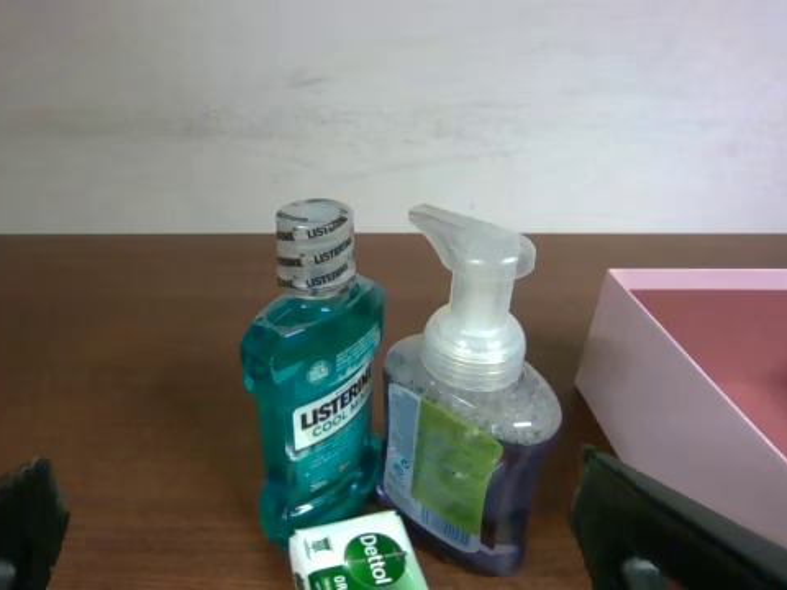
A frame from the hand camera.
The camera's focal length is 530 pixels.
> Gripper-to-green Dettol soap bar alignment offset, please. Answer in metres.
0.014 metres right, 0.136 metres down.
> Is the gripper lined up with the teal Listerine bottle to within 0.05 metres?
Yep.
> Tool tip moves 0.08 metres along its heading. Still short of the teal Listerine bottle afterwards?
Yep.
> how far ahead of the gripper tips is the green Dettol soap bar along its axis
Answer in metres.
0.092 metres.
